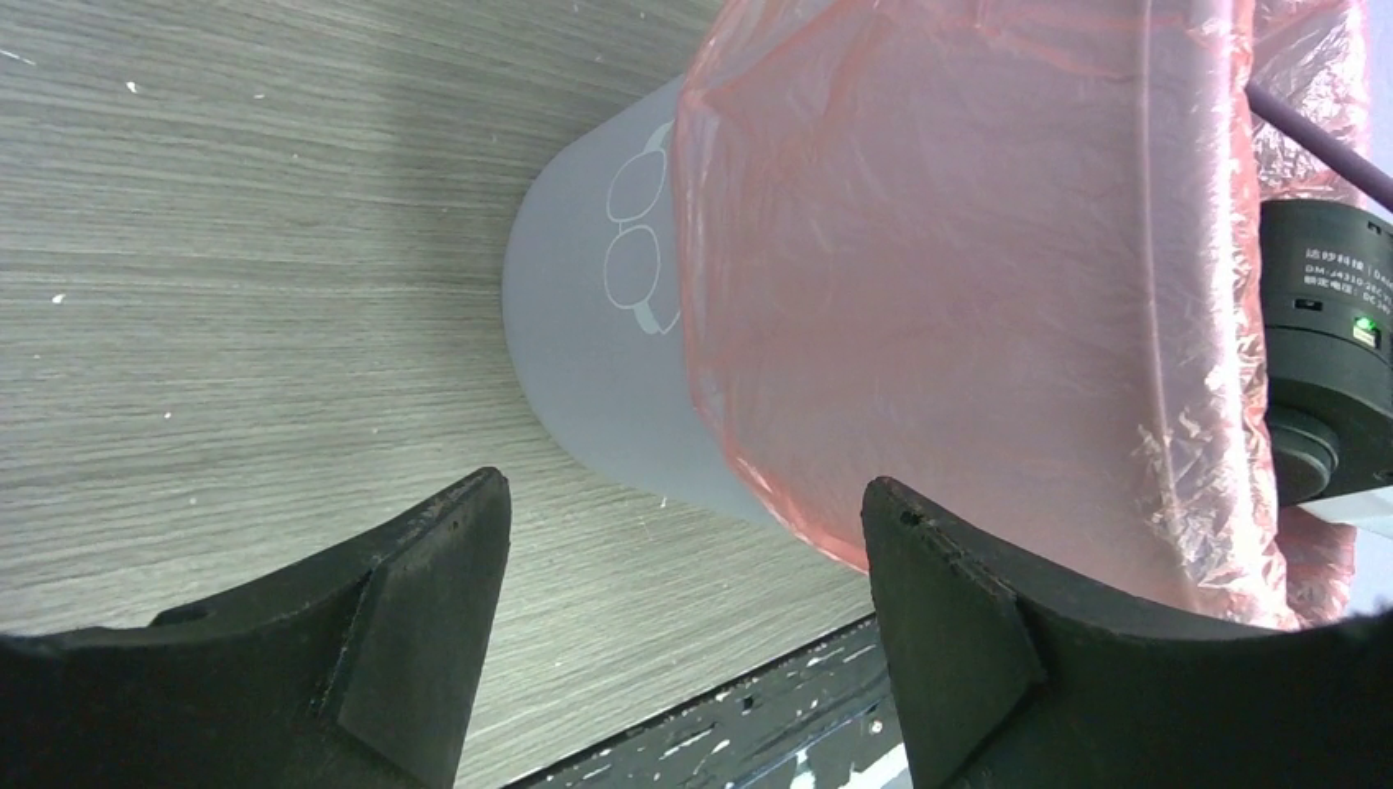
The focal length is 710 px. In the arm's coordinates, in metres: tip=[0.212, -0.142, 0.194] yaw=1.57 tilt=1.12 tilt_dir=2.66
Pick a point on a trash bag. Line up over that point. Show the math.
Trash bag: at (974, 181)
Spot straight below the gripper: (375, 460)
Offset right in the picture ≈ 0.039 m
Offset up in the picture ≈ 0.063 m
Picture right, in the arm's axes = (cos(yaw), sin(yaw)) = (cos(1.57), sin(1.57)) = (0.001, 1.000)
Picture up, in the arm's axes = (-sin(yaw), cos(yaw)) = (-1.000, 0.001)
Move = offset right * picture right + offset up * picture up = 0.039 * (0.001, 1.000) + 0.063 * (-1.000, 0.001) = (-0.063, 0.039) m
New position = tip + move = (0.212, -0.142) + (-0.063, 0.039) = (0.149, -0.103) m
Length of the move = sqrt((-0.063)^2 + 0.039^2) = 0.074 m
Lined up already (within 0.02 m)? 0.074 >= 0.02, so no
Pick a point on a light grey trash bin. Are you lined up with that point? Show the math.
Light grey trash bin: at (592, 303)
Spot straight below the gripper: (375, 460)
Offset right in the picture ≈ 0.053 m
Offset up in the picture ≈ 0.060 m
Picture right, in the arm's axes = (cos(yaw), sin(yaw)) = (cos(1.57), sin(1.57)) = (0.001, 1.000)
Picture up, in the arm's axes = (-sin(yaw), cos(yaw)) = (-1.000, 0.001)
Move = offset right * picture right + offset up * picture up = 0.053 * (0.001, 1.000) + 0.060 * (-1.000, 0.001) = (-0.060, 0.053) m
New position = tip + move = (0.212, -0.142) + (-0.060, 0.053) = (0.152, -0.089) m
Length of the move = sqrt((-0.060)^2 + 0.053^2) = 0.080 m
Lined up (within 0.02 m)? 0.080 >= 0.02, so no
